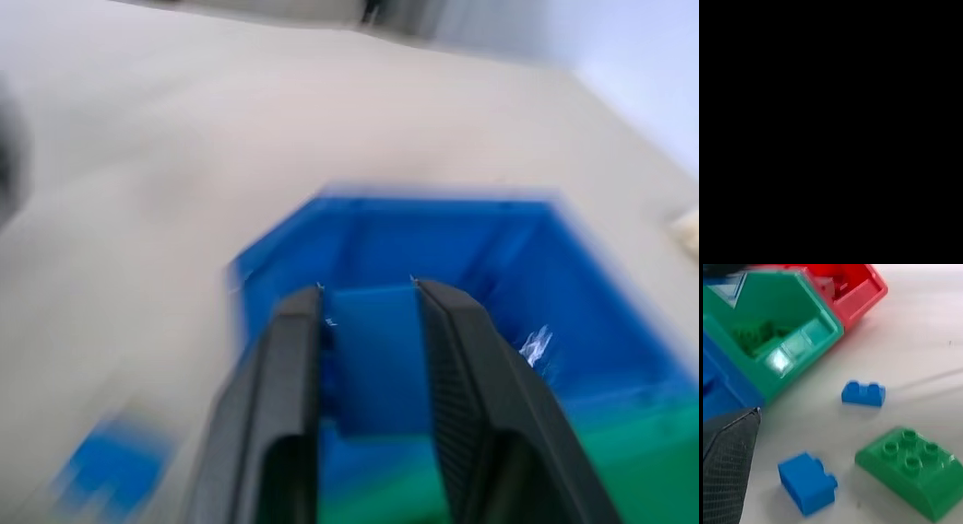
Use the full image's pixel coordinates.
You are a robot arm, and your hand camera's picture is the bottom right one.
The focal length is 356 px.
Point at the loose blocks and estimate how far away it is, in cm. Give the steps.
Location: (914, 471)
Edge pixels: (877, 438), (959, 502)
Size in pixels = √((959 − 877)² + (502 − 438)²) = 104 px
True size ≈ 5.7 cm
Depth = focal length × true size ÷ size in pixels = 356 × 5.7 ÷ 104 = 19.5 cm
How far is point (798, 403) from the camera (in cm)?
27.5
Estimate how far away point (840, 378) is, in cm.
30.1
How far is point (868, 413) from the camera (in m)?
0.258
